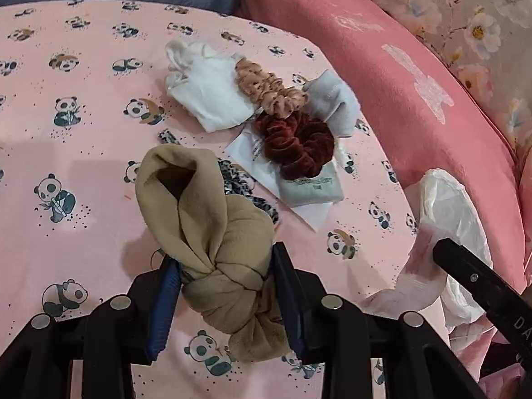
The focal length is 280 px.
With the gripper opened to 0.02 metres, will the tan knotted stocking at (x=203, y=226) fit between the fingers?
No.

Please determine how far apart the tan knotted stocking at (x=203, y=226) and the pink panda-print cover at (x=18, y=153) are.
17.3 centimetres.

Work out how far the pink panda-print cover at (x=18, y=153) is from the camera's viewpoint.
17.3 centimetres.

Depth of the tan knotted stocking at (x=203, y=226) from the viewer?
10.6 centimetres.

